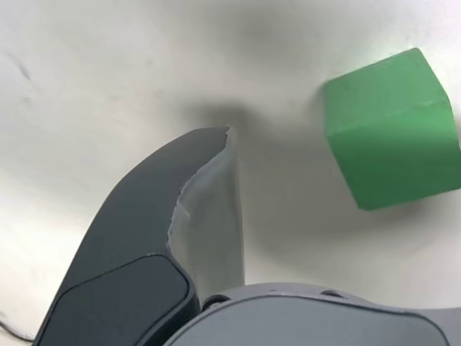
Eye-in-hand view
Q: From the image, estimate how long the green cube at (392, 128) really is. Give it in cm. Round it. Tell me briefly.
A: Approximately 5 centimetres.
